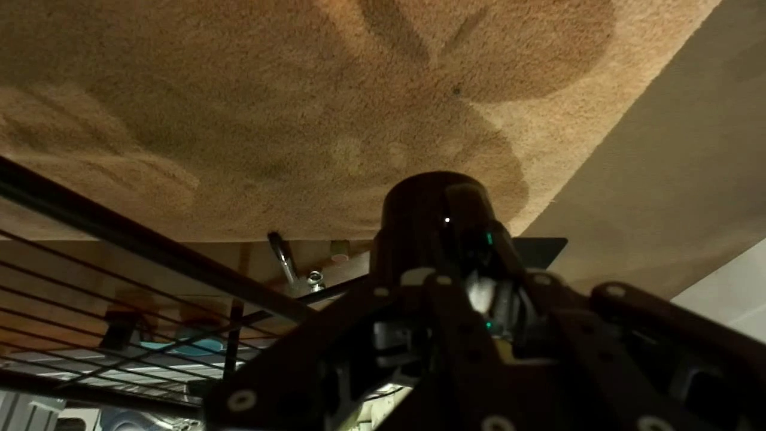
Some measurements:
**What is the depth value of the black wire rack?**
0.600 metres

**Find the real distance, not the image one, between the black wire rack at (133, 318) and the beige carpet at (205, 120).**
0.405 metres

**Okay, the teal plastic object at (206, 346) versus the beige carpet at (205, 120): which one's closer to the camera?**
The beige carpet

